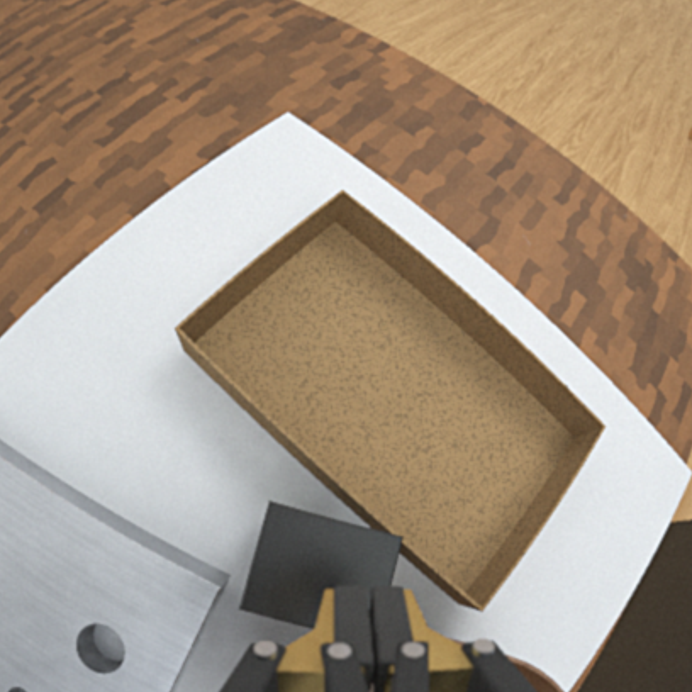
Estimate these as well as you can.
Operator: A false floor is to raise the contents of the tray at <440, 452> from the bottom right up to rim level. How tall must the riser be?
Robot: 3 centimeters
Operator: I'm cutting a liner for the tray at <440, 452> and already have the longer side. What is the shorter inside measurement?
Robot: 12 centimeters
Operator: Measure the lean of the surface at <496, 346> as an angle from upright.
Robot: 1°
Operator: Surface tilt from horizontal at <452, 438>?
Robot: 0°
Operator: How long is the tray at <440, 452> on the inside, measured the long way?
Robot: 20 centimeters
